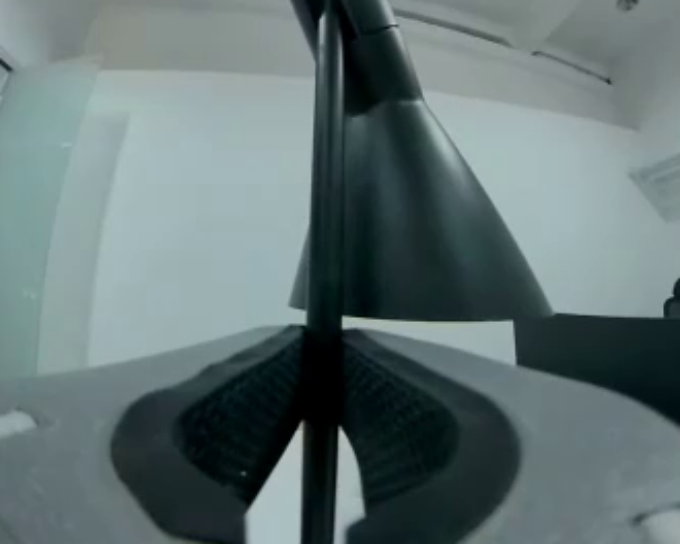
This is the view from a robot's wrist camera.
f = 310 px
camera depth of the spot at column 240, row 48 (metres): 1.88
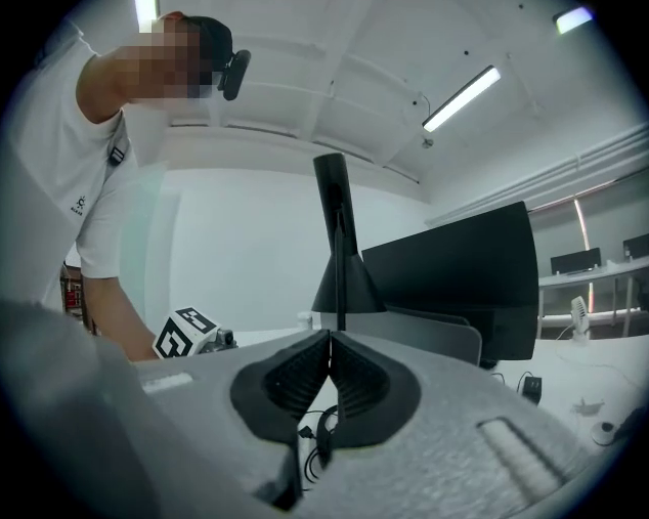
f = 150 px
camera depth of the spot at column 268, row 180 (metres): 1.81
